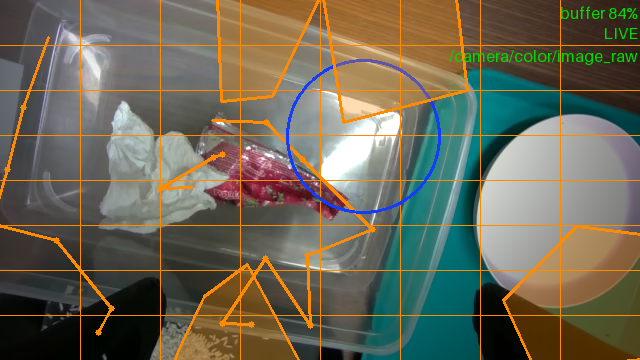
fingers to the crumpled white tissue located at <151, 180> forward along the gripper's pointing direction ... 6 inches
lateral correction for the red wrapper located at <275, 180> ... Left
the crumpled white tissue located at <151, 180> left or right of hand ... Left
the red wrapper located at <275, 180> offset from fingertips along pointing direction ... 6 inches
